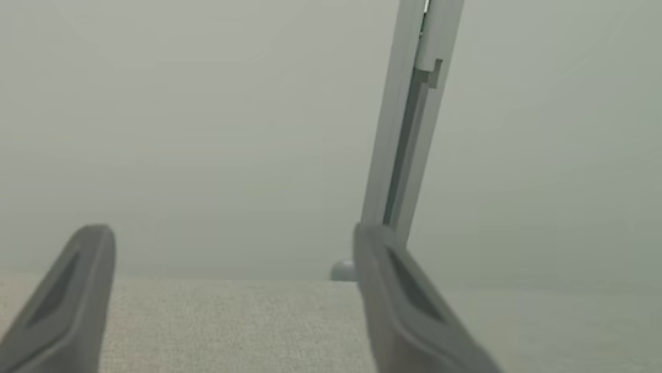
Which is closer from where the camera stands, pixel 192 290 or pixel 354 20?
pixel 192 290

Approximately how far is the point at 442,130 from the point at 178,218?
1.084 feet

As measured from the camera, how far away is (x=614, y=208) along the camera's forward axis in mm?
814

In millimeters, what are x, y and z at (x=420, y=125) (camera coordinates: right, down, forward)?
(105, -71, 731)

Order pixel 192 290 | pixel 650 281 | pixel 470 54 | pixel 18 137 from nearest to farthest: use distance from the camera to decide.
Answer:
1. pixel 192 290
2. pixel 18 137
3. pixel 470 54
4. pixel 650 281

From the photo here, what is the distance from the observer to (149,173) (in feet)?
2.225

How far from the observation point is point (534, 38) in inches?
28.24

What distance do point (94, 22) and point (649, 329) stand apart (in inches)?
22.36

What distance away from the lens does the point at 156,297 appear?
0.395 metres

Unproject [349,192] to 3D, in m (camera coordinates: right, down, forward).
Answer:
(0.023, 0.008, 0.738)

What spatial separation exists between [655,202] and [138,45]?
2.190 feet

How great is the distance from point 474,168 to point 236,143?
291mm

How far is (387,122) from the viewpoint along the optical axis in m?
0.718

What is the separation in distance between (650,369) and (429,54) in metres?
0.416

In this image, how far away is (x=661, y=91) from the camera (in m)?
0.768

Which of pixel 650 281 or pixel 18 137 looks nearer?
pixel 18 137

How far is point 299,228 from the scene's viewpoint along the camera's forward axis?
0.741 metres

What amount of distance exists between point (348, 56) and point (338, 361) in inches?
16.27

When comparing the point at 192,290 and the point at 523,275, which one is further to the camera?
the point at 523,275

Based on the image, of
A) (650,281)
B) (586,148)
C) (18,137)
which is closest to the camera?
(18,137)

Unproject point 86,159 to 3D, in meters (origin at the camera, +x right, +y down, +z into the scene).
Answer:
(-0.278, -0.031, 0.658)

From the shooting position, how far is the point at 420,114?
72.7 centimetres

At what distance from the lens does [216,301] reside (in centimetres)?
40.3
